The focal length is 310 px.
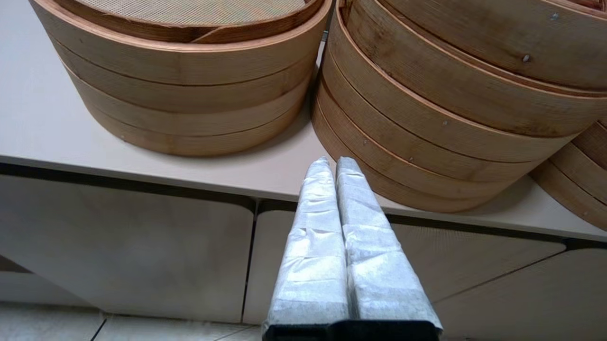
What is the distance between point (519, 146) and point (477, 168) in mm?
34

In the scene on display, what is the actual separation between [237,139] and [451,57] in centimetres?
18.8

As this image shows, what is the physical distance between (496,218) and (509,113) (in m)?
0.163

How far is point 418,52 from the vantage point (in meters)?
0.200

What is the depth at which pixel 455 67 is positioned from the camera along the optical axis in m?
0.193

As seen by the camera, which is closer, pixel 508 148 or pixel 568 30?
pixel 568 30

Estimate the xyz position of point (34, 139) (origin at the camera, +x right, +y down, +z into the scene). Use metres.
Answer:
(-0.234, -0.030, 0.261)

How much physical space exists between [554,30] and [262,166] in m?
0.234

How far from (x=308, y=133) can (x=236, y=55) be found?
13.4cm

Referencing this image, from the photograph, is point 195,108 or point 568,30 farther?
point 195,108

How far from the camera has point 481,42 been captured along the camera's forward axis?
18.2cm

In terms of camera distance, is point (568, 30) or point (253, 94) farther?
point (253, 94)

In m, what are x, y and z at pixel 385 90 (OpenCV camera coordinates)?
(0.059, -0.062, 0.227)

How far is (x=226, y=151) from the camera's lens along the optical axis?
0.293 metres

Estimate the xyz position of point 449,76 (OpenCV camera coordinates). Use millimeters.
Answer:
(94, -64, 198)

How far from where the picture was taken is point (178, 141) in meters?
0.265

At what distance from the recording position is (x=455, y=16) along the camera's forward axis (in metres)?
0.179

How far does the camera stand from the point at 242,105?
256mm

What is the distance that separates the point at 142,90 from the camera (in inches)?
8.57

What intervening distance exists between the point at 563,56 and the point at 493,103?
42 mm

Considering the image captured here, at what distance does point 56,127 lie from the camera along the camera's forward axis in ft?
0.888
